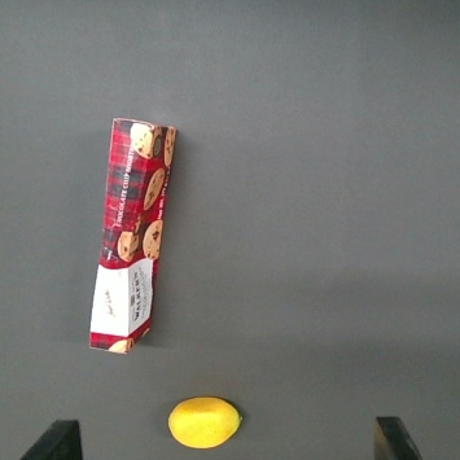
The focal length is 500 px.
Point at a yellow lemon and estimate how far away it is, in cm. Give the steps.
Pixel: (204, 421)
Edge pixels: (167, 423), (241, 423)
Span in the image = 241 - 167 = 74 px
Actual span ≈ 8.4 cm
Depth = focal length × actual span / span in the image = 500 × 8.4 / 74 = 56.8 cm
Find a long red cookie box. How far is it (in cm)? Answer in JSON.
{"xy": [131, 233], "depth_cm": 48.7}
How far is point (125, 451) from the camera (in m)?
0.61
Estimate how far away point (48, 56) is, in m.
0.52
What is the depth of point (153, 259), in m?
0.55
